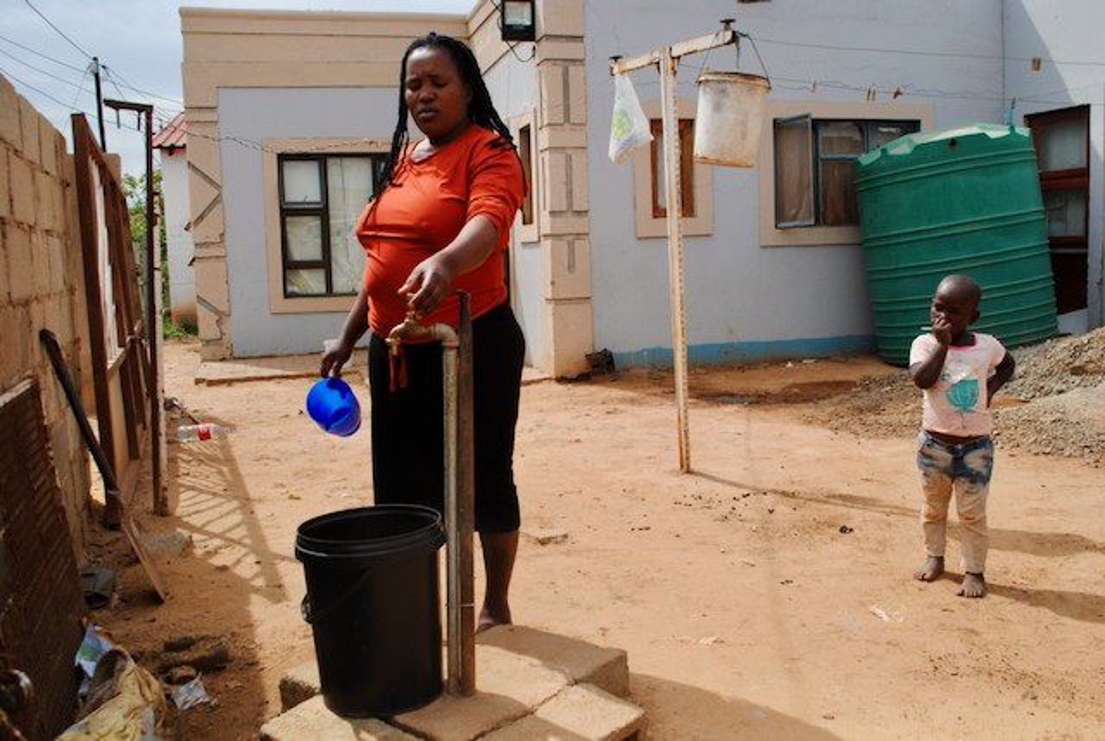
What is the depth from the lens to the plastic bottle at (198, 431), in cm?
689.1
